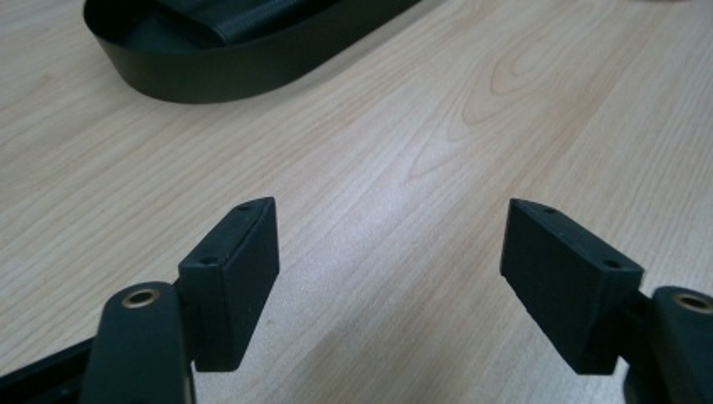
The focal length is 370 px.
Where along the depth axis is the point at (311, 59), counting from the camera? 20.9 centimeters
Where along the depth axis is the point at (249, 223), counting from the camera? 8.4 centimeters
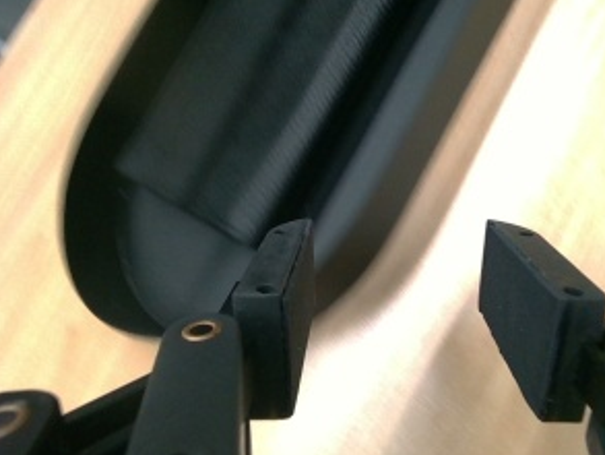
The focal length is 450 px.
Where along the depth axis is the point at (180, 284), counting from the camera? 19.6 centimeters
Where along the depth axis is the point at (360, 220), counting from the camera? 13.3 centimeters
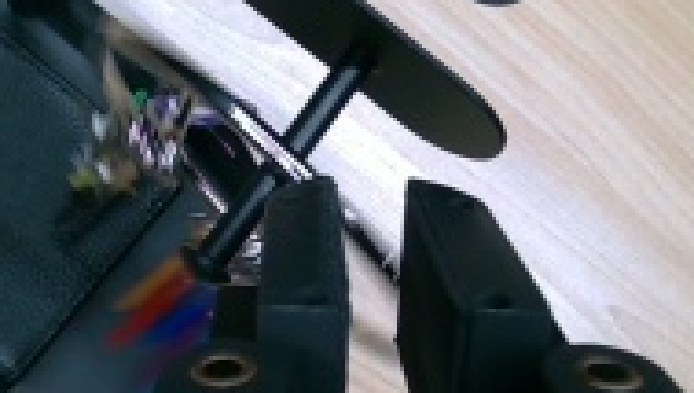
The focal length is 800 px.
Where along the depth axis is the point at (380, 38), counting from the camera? 11.8 centimeters
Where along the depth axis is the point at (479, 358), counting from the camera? 7.9 centimeters
